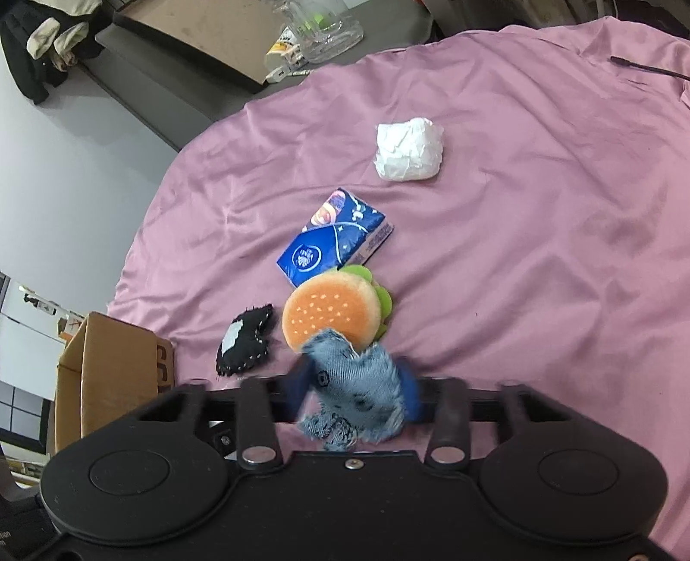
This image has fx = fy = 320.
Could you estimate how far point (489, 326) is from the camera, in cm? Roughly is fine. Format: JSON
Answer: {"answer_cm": 14}
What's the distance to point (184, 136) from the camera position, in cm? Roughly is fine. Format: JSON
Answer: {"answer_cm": 128}
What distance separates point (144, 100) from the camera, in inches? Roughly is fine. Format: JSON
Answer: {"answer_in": 41}
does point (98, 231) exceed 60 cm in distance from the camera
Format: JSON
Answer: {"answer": true}
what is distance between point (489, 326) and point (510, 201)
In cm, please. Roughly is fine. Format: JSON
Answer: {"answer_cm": 7}
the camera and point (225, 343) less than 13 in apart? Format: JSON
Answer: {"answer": true}
